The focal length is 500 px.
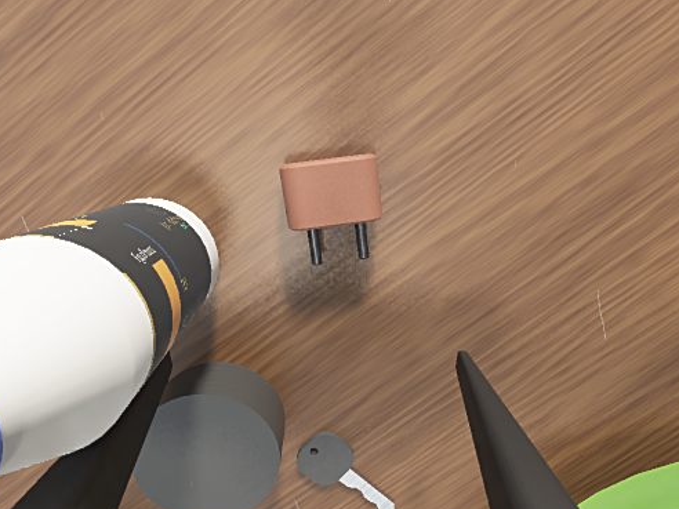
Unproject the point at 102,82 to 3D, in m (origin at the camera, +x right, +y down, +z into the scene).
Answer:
(-0.089, -0.065, 0.198)

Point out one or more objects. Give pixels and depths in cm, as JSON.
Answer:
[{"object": "bottle", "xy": [47, 342], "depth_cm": 9.9}, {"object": "plug", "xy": [331, 197], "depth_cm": 18.5}, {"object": "key", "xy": [337, 468], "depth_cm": 23.3}, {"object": "cap", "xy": [213, 443], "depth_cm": 19.9}]

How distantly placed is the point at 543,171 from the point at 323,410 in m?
0.14

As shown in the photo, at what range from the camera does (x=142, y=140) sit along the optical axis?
20.2 centimetres

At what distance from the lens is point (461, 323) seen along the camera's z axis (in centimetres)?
22.3

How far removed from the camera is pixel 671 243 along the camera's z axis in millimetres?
219

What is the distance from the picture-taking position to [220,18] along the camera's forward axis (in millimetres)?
194

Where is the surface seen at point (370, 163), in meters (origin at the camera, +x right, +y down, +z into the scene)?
(0.011, -0.033, 0.185)

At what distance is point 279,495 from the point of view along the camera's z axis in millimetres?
240

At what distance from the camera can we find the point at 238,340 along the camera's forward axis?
0.727ft

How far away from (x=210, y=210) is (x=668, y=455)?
253 mm

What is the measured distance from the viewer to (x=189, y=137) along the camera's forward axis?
0.20m

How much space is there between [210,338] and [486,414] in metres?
0.13

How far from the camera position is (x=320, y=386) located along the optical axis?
22.8cm

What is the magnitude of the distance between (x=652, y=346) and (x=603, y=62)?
0.13 metres
